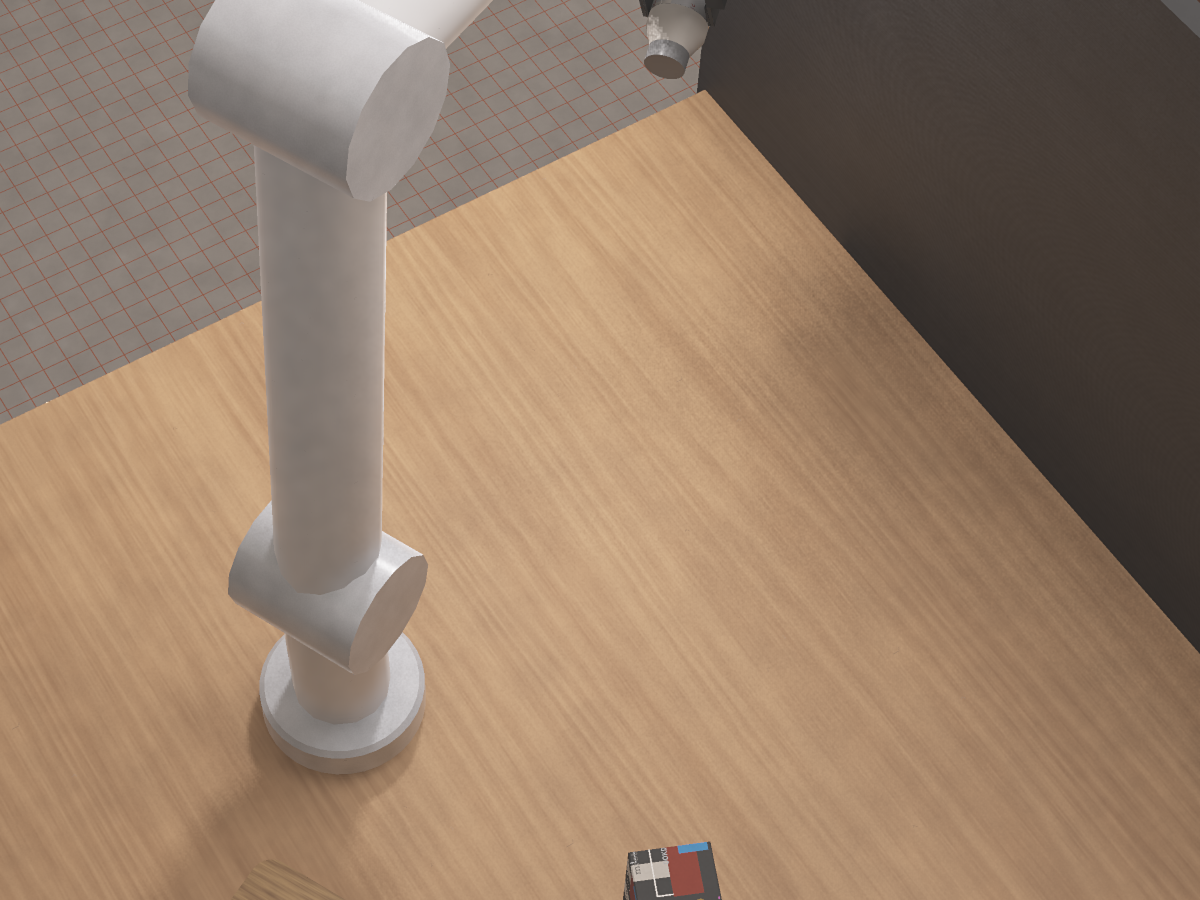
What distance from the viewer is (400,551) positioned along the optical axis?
60.37 inches

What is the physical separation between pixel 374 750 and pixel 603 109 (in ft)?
5.49

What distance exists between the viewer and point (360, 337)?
131.8cm

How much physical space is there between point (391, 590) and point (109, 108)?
1.79m

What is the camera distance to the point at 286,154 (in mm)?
1178

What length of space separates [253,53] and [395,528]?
700 mm

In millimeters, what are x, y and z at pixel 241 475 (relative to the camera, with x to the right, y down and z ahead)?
(-286, 20, 1825)

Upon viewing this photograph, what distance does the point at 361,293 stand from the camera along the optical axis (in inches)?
50.72

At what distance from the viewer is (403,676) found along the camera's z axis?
1.69m

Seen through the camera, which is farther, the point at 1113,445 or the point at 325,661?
the point at 1113,445

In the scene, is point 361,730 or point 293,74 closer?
point 293,74

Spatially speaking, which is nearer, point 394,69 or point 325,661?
point 394,69

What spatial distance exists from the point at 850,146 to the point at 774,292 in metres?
0.14

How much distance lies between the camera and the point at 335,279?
1.27m

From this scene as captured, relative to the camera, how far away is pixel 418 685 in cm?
169.0

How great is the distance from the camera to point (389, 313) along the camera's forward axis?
191.7 cm

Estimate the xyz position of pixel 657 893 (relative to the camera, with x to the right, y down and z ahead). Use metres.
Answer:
(0.034, 0.265, 1.366)

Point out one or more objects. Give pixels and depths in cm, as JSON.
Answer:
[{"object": "bottle", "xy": [674, 35], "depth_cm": 160.8}]
